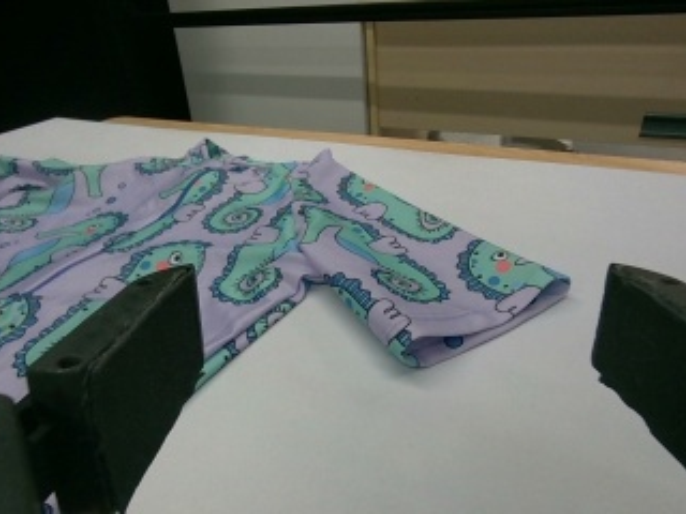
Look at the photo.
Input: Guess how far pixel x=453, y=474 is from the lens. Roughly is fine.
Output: The depth is 0.16 m.
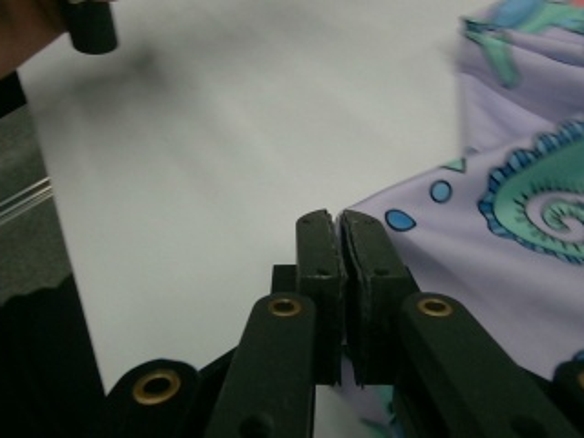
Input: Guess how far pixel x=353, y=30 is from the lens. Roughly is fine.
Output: The depth is 0.22 m.
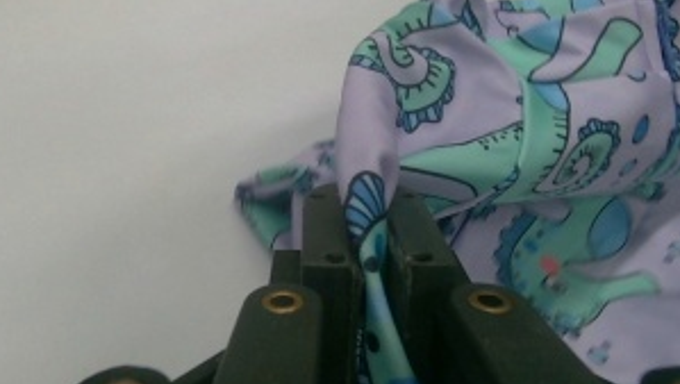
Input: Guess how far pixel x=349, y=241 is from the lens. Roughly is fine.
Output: The depth is 0.09 m.
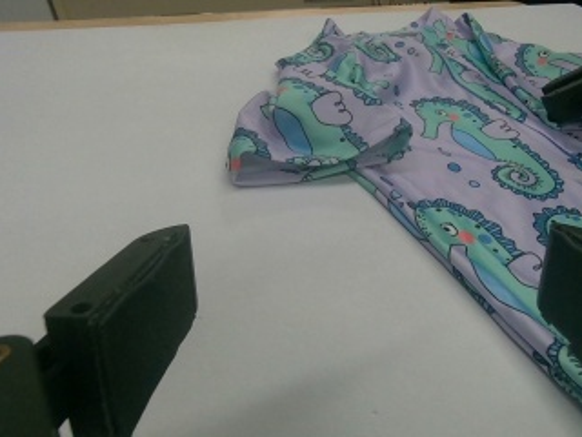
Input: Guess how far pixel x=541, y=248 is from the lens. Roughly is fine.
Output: The depth is 0.18 m.
